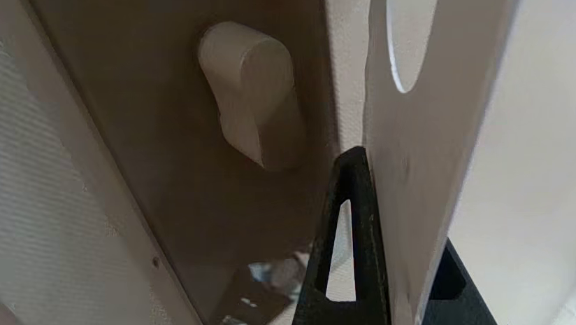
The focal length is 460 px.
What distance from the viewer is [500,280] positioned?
67.8 cm

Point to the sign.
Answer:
(423, 155)

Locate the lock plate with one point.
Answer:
(175, 155)

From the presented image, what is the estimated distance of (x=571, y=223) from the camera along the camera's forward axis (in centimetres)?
80.4

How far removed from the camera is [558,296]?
3.175 ft

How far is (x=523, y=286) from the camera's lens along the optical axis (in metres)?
0.764
